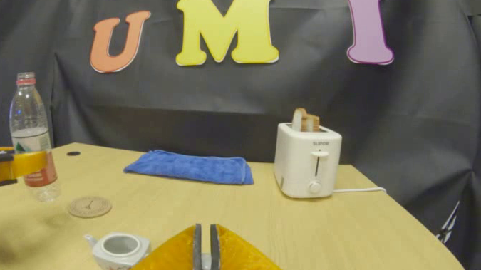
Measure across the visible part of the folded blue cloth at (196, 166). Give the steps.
True size ≈ 34.3 cm
Edges: (135, 161), (251, 172)
Size in the image = √((251 − 135)² + (172 − 161)²) = 117 px
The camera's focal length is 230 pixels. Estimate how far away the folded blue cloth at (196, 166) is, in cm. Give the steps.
Depth = focal length × true size / size in the image = 230 × 34.3 / 117 = 67.4 cm
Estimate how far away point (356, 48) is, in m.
0.50
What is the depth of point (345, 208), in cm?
38.2
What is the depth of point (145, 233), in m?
0.33
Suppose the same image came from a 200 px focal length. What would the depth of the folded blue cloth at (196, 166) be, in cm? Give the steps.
Depth = focal length × true size / size in the image = 200 × 34.3 / 117 = 58.6 cm
